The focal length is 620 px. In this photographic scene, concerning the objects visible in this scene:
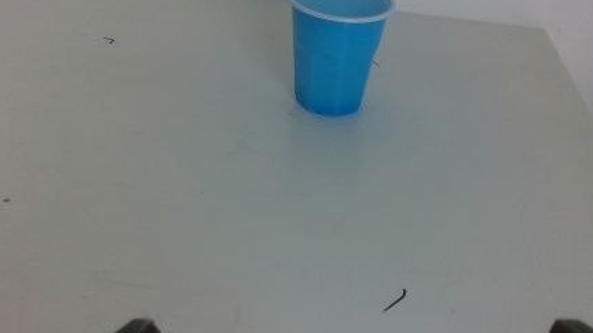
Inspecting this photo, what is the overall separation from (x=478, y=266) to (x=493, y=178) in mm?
88

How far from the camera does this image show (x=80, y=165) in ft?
1.220

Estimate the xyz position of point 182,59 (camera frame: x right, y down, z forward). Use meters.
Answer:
(-0.089, -0.083, 0.494)

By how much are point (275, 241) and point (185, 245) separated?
47 millimetres

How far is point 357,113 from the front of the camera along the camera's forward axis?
0.450 meters

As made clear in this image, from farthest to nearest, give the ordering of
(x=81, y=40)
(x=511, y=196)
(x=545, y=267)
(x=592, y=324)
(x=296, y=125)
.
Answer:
(x=81, y=40) > (x=296, y=125) > (x=511, y=196) > (x=545, y=267) > (x=592, y=324)

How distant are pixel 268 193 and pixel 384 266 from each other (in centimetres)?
8.4

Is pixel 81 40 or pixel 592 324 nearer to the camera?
pixel 592 324

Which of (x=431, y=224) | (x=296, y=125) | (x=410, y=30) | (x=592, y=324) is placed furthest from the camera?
(x=410, y=30)

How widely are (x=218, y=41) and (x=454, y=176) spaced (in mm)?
239

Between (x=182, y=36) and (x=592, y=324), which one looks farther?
(x=182, y=36)

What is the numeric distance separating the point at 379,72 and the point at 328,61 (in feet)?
0.366

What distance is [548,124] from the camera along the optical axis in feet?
1.506

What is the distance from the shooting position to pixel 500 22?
0.613m

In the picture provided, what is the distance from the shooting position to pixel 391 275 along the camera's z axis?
316 mm

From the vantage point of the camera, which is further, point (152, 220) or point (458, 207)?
point (458, 207)

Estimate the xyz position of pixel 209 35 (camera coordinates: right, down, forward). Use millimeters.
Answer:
(-73, -111, 535)

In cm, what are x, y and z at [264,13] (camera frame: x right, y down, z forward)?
(-2.9, -14.2, 58.5)

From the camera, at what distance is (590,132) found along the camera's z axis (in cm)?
45.3

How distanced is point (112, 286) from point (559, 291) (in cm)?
22.4

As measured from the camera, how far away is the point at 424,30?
22.94 inches

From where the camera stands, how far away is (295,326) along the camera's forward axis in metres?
0.283

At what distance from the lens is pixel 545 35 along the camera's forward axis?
0.599 metres
